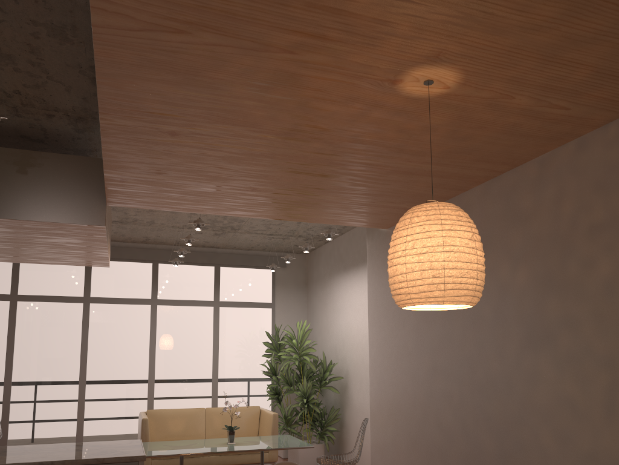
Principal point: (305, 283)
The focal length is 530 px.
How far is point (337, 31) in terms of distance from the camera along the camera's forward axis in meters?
2.06

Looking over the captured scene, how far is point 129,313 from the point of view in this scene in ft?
28.1

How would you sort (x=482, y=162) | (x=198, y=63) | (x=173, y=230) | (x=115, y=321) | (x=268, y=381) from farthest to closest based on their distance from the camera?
(x=268, y=381)
(x=115, y=321)
(x=173, y=230)
(x=482, y=162)
(x=198, y=63)

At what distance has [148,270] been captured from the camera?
8.73 m

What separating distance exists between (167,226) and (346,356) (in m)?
3.19

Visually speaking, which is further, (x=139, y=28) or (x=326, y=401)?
(x=326, y=401)

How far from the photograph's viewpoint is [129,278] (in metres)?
8.62

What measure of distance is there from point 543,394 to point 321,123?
2.07 m

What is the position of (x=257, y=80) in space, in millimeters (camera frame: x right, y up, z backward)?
(-216, 922, -2421)

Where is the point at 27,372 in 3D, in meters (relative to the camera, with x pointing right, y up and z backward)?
(-4.16, -1.32, -7.97)

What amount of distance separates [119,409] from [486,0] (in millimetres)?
7925

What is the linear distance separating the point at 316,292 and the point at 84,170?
5265mm

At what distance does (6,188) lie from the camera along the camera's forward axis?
418 cm

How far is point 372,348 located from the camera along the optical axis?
214 inches

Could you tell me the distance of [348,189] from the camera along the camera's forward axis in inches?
157

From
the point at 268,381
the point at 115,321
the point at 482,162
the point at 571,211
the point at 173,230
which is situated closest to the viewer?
the point at 571,211

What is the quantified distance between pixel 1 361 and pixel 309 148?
6.79 metres

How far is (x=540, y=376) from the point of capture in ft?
10.7

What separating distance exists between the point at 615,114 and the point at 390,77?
1.28 m

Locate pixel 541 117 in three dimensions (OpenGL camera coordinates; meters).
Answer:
(1.24, 0.87, -2.80)

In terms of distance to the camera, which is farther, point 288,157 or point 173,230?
point 173,230

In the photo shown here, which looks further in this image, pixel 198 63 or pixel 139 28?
pixel 198 63

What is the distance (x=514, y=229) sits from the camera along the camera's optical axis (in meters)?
3.53
